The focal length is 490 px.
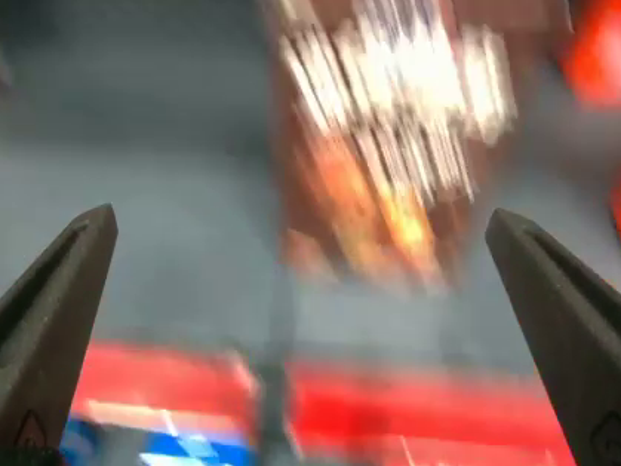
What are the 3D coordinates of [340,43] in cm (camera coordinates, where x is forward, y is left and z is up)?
(17.4, -1.0, 6.7)

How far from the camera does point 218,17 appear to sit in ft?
1.358

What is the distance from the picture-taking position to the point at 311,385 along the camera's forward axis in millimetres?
222

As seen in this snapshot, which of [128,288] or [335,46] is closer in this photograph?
[335,46]

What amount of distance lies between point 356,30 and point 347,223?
3.57 inches

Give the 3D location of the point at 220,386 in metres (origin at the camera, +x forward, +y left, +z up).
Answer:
(0.233, 0.045, -0.075)

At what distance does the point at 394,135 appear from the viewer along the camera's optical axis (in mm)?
198

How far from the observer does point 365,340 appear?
0.770ft

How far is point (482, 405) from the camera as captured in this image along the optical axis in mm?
221

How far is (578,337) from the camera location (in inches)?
3.55

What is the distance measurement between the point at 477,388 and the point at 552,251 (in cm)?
13.4

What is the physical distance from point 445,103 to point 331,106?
0.043m

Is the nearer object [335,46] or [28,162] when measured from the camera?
[335,46]

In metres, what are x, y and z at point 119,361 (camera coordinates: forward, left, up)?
(0.230, 0.094, -0.063)

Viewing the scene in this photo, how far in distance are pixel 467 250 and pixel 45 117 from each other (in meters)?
0.304

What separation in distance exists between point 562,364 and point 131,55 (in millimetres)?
395

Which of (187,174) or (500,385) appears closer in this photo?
(500,385)

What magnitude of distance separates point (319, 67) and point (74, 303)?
0.409ft

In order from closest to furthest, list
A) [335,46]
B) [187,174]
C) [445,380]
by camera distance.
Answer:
[335,46] < [445,380] < [187,174]

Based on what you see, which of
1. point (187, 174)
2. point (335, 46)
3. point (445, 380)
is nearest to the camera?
point (335, 46)

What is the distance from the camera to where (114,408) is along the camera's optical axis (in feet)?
0.816

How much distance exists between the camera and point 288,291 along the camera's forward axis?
0.252 m

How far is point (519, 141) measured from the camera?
0.335m
